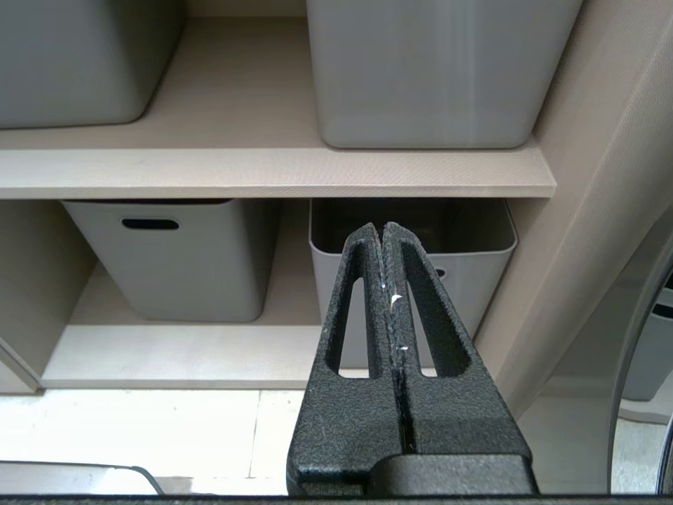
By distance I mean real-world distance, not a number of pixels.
The vector from pixel (326, 123) to pixel (336, 118) has a length of 1.4 centimeters.
Between pixel (131, 27) and pixel (628, 445), the greater distance from the camera belongs to pixel (131, 27).
Measured from the camera, pixel (336, 118) is 46.2 centimeters away.
The distance between the lens and pixel (540, 375) is 54.0 centimeters.
The depth of pixel (326, 123) is 47.1 centimeters.
Pixel (21, 412) sits 75.3 centimeters from the camera.
The estimated depth of pixel (20, 318) from the camera is 70.0 centimeters.
A straight line from pixel (131, 27) to pixel (628, 445) would be 60.6 centimeters long.
